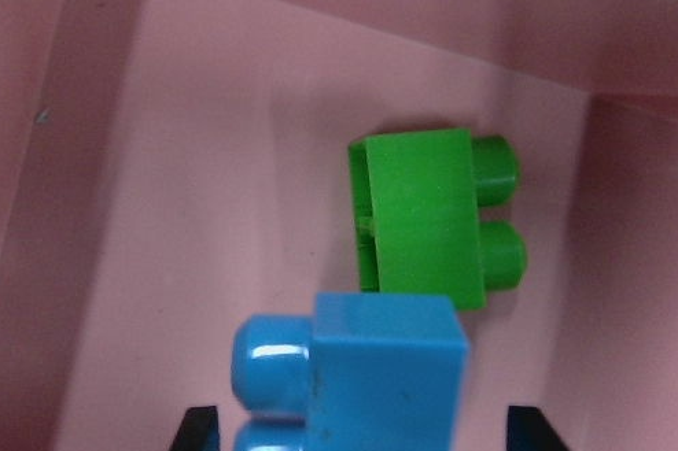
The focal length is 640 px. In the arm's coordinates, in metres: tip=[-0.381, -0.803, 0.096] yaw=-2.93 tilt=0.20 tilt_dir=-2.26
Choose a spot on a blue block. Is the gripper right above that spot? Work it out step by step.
Blue block: pixel (349, 389)
Where the gripper would land: (370, 427)
Offset right in the picture ≈ -0.007 m
Offset up in the picture ≈ 0.014 m
Picture right, in the arm's axes = (cos(yaw), sin(yaw)) = (cos(-2.93), sin(-2.93)) = (-0.978, -0.210)
Picture up, in the arm's axes = (-sin(yaw), cos(yaw)) = (0.210, -0.978)
Move = offset right × picture right + offset up × picture up = -0.007 × (-0.978, -0.210) + 0.014 × (0.210, -0.978) = (0.010, -0.012) m
New position = tip + move = (-0.381, -0.803) + (0.010, -0.012) = (-0.371, -0.815) m
Length of the move = √(0.010² + (-0.012)²) = 0.016 m
Lined up (within 0.02 m)? 0.016 < 0.02, so yes
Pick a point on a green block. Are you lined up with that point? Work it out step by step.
Green block: pixel (422, 184)
Where the gripper would land: (370, 427)
Offset right in the picture ≈ 0.033 m
Offset up in the picture ≈ 0.063 m
Picture right, in the arm's axes = (cos(yaw), sin(yaw)) = (cos(-2.93), sin(-2.93)) = (-0.978, -0.210)
Picture up, in the arm's axes = (-sin(yaw), cos(yaw)) = (0.210, -0.978)
Move = offset right × picture right + offset up × picture up = 0.033 × (-0.978, -0.210) + 0.063 × (0.210, -0.978) = (-0.019, -0.069) m
New position = tip + move = (-0.381, -0.803) + (-0.019, -0.069) = (-0.400, -0.872) m
Length of the move = √((-0.019)² + (-0.069)²) = 0.072 m
Lined up (within 0.02 m)? 0.072 ≥ 0.02, so no
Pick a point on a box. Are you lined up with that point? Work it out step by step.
Box: pixel (135, 63)
Where the gripper would land: (370, 427)
Offset right in the picture ≈ -0.068 m
Offset up in the picture ≈ 0.112 m
Picture right, in the arm's axes = (cos(yaw), sin(yaw)) = (cos(-2.93), sin(-2.93)) = (-0.978, -0.210)
Picture up, in the arm's axes = (-sin(yaw), cos(yaw)) = (0.210, -0.978)
Move = offset right × picture right + offset up × picture up = -0.068 × (-0.978, -0.210) + 0.112 × (0.210, -0.978) = (0.090, -0.095) m
New position = tip + move = (-0.381, -0.803) + (0.090, -0.095) = (-0.291, -0.898) m
Length of the move = √(0.090² + (-0.095)²) = 0.131 m
Lined up (within 0.02 m)? 0.131 ≥ 0.02, so no
